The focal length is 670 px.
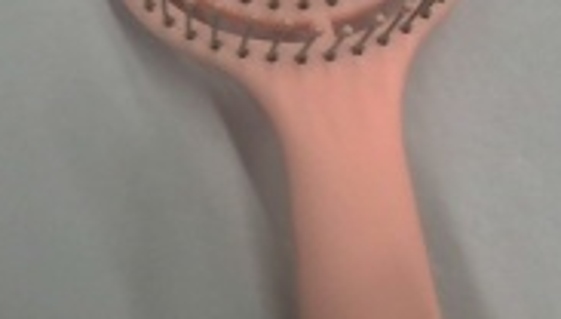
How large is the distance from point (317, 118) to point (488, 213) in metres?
0.04

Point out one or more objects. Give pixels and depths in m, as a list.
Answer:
- brush [360,299]: 0.119 m

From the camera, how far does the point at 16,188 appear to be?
0.13 metres

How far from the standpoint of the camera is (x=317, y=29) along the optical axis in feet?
0.43

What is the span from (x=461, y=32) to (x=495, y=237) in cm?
4.3

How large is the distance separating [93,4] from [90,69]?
0.043 ft

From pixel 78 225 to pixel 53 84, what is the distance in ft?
0.09

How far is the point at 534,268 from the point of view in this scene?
139 mm

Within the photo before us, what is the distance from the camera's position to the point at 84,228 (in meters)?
0.13

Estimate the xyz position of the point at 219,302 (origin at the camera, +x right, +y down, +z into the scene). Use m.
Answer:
(-0.012, 0.029, 0.132)

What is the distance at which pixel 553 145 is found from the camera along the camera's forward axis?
0.465 feet

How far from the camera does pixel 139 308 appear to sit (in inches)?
5.11

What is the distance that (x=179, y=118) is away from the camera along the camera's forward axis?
0.13m

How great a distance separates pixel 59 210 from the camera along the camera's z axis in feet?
0.43

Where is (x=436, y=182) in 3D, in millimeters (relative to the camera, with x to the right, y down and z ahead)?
(32, 5, 138)
